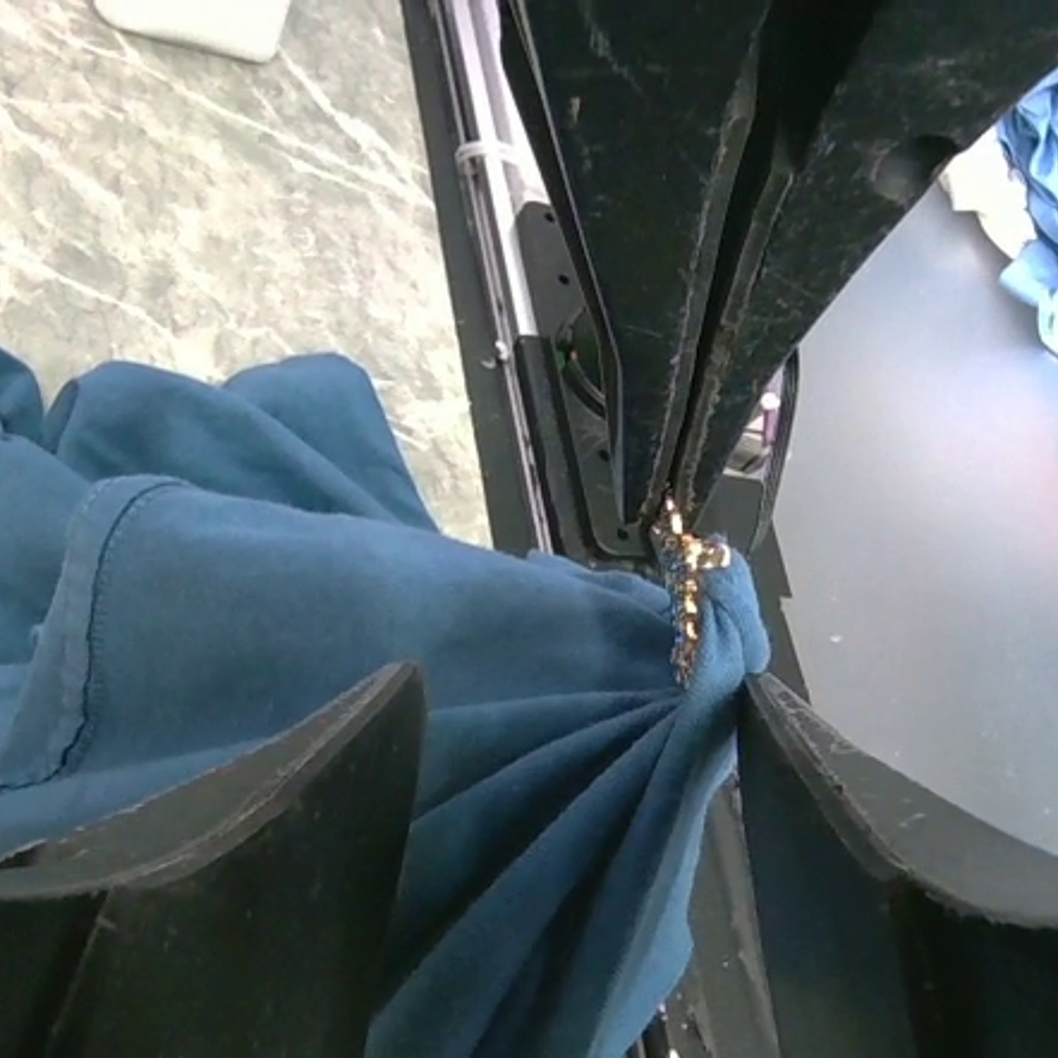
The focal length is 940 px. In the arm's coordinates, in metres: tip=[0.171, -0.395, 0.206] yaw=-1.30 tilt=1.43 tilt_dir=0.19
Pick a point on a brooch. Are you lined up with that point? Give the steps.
Brooch: pixel (683, 556)
Where the gripper would land if lowered straight down: (566, 700)
Error right in the picture ≈ 0.003 m
Error up in the picture ≈ 0.013 m
Picture right, in the arm's axes = (cos(yaw), sin(yaw)) = (cos(-1.30), sin(-1.30)) = (0.267, -0.964)
Picture up, in the arm's axes = (-sin(yaw), cos(yaw)) = (0.964, 0.267)
Move = error right × picture right + error up × picture up = 0.003 × (0.267, -0.964) + 0.013 × (0.964, 0.267) = (0.013, 0.001) m
Target = tip + move = (0.171, -0.395) + (0.013, 0.001) = (0.184, -0.394) m
Distance to move = √(0.013² + 0.001²) = 0.013 m
Lined up (within 0.02 m)? 0.013 < 0.02, so yes
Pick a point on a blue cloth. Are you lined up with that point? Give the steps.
Blue cloth: pixel (116, 585)
Where the gripper would land if lowered straight down: (566, 700)
Error right in the picture ≈ -0.070 m
Error up in the picture ≈ 0.021 m
Picture right, in the arm's axes = (cos(yaw), sin(yaw)) = (cos(-1.30), sin(-1.30)) = (0.267, -0.964)
Picture up, in the arm's axes = (-sin(yaw), cos(yaw)) = (0.964, 0.267)
Move = error right × picture right + error up × picture up = -0.070 × (0.267, -0.964) + 0.021 × (0.964, 0.267) = (0.002, 0.073) m
Target = tip + move = (0.171, -0.395) + (0.002, 0.073) = (0.173, -0.322) m
Distance to move = √(0.002² + 0.073²) = 0.073 m
Lined up (within 0.02 m)? 0.073 ≥ 0.02, so no
